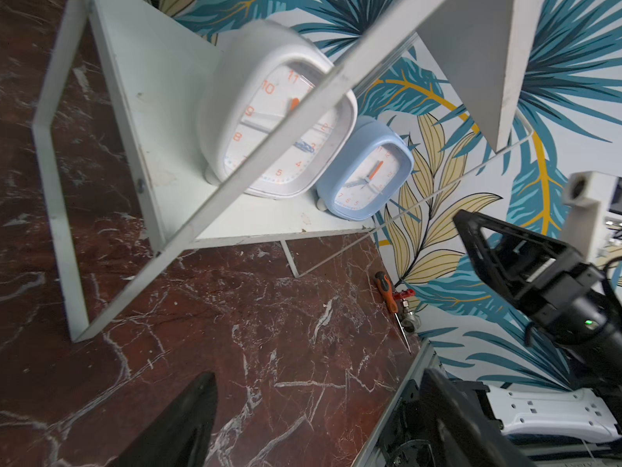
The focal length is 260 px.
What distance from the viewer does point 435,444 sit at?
8.4 centimetres

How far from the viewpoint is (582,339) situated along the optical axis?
24.2 cm

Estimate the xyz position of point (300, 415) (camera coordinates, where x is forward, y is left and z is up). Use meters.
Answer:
(0.335, 0.013, -0.217)

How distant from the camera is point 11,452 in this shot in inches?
6.76

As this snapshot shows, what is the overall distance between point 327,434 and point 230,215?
1.077ft

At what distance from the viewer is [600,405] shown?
39.6cm

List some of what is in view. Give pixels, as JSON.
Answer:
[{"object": "white rounded-square clock", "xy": [277, 120]}]

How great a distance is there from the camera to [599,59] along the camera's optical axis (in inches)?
20.91

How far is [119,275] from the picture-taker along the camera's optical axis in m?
0.260

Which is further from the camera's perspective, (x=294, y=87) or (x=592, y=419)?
(x=592, y=419)

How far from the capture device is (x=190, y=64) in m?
0.216

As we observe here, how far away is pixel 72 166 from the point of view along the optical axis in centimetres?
27.3

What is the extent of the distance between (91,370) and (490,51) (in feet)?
1.115

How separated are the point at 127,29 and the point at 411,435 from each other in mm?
613

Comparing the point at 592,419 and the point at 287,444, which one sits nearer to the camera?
the point at 287,444

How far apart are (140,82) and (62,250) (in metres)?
0.165

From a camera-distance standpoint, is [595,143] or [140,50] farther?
[595,143]

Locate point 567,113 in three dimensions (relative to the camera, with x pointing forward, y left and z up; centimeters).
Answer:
(56.3, -56.9, 25.0)
